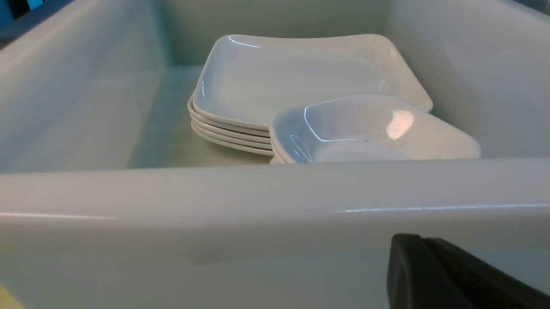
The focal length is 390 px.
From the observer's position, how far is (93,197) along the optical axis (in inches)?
4.83

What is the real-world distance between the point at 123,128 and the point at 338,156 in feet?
0.75

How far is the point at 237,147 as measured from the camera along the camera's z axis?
1.209 ft

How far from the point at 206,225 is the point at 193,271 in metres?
0.02

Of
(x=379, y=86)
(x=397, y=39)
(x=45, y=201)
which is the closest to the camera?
(x=45, y=201)

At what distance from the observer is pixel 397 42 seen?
54.8 centimetres

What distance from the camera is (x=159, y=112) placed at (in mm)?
473

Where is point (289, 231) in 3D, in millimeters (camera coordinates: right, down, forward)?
(4, 23, 124)

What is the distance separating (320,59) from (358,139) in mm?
225

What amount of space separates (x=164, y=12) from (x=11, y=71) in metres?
0.35

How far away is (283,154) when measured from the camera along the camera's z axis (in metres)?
0.25

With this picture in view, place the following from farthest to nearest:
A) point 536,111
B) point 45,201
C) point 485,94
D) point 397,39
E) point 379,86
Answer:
point 397,39
point 379,86
point 485,94
point 536,111
point 45,201

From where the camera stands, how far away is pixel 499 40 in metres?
0.34

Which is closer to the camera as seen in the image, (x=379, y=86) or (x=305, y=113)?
(x=305, y=113)

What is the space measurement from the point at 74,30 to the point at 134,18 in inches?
6.03

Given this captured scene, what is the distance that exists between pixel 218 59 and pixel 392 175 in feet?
1.27

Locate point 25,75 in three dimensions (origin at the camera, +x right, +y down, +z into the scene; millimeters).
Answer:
(-155, -52, 240)

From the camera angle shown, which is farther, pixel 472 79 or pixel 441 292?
pixel 472 79

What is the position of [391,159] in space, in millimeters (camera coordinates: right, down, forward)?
(85, 0, 288)

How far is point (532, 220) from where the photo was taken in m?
0.13

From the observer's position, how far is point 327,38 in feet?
1.74

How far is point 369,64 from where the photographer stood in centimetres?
48.5

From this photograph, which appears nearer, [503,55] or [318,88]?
[503,55]
